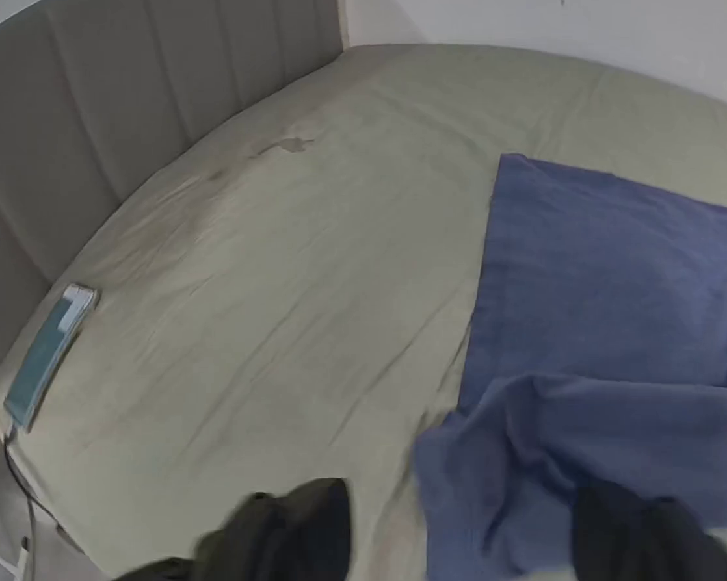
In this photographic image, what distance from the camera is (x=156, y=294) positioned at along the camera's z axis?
1.085 feet

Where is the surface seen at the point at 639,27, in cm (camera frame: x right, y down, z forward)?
(63.2, -71.2, 60.3)

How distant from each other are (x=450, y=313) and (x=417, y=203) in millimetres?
138

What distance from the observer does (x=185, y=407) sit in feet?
0.793

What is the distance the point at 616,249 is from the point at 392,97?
44.6 centimetres

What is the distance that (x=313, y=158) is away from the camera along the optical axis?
0.444 meters

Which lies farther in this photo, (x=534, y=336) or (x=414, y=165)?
(x=414, y=165)

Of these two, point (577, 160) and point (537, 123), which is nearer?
point (577, 160)

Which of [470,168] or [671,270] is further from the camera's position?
[470,168]

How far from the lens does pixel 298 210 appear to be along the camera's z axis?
1.217ft

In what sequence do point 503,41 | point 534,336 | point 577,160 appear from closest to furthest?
point 534,336 < point 577,160 < point 503,41

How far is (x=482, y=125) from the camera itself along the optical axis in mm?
448

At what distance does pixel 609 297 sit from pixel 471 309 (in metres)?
0.108

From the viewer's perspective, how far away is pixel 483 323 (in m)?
0.239

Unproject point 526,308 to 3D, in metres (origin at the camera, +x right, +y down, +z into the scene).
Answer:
(0.113, 0.012, 0.240)

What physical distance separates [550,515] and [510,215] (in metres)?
0.252

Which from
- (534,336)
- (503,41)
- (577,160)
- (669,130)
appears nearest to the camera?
(534,336)

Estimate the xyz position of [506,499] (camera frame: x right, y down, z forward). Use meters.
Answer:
(0.068, 0.107, 0.158)

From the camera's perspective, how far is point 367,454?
0.644ft

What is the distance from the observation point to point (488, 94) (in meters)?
0.536

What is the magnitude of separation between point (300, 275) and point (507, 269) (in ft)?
0.543

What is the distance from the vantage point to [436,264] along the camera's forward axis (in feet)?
0.939

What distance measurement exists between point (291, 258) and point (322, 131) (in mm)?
264
